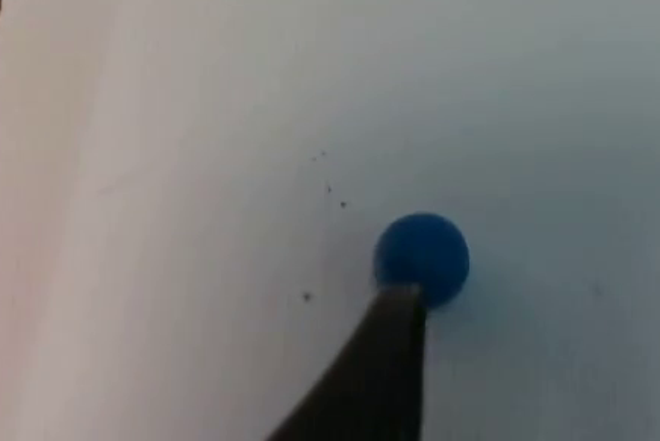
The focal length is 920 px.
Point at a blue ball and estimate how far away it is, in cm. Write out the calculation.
Location: (423, 250)
Endpoints: (381, 237), (467, 275)
Span in the image = √((467 - 381)² + (275 - 237)²) = 94 px
Real span ≈ 4.2 cm
Depth = focal length · real span / span in the image = 920 · 4.2 / 94 = 41.1 cm
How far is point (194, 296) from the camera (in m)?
0.44
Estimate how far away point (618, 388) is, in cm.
40.8
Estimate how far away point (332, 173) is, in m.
0.47
